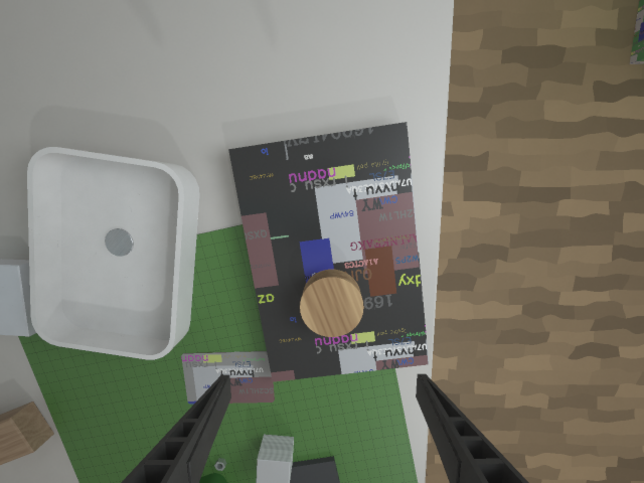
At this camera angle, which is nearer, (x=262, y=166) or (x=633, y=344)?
(x=262, y=166)

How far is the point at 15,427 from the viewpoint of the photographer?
30.0cm

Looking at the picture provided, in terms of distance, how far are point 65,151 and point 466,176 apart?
1094 mm

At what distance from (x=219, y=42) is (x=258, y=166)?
4.11 inches

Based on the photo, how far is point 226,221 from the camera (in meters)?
0.28

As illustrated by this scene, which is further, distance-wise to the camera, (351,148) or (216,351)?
(216,351)

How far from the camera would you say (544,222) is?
3.626 ft

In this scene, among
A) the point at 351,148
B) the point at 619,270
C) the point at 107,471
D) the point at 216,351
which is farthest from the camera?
the point at 619,270

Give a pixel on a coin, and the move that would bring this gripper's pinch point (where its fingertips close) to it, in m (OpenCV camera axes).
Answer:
(119, 242), offset (-0.180, -0.059, 0.151)

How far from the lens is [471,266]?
3.743 ft

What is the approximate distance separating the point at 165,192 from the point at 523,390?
4.745ft

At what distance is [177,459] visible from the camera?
0.09 m

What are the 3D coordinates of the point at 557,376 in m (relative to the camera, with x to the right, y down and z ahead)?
(0.890, 0.510, 1.209)

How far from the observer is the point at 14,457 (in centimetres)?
30.6

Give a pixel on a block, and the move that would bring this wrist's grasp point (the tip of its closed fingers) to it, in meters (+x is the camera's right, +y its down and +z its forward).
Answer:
(275, 459), offset (-0.043, 0.139, 0.160)

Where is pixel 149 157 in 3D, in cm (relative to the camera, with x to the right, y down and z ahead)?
(-14.8, -7.2, 27.5)

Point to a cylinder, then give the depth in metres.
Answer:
[331,303], 0.249 metres

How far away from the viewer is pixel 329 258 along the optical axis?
266mm

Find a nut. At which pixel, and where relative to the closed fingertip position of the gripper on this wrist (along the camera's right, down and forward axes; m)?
(218, 463), offset (-0.104, 0.163, 0.190)

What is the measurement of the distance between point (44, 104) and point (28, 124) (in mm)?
23

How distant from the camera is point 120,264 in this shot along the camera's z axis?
289mm

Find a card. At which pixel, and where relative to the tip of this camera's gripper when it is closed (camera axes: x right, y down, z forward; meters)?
(234,364), offset (-0.084, 0.058, 0.174)

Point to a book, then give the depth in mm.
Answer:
[339,228], 261 mm
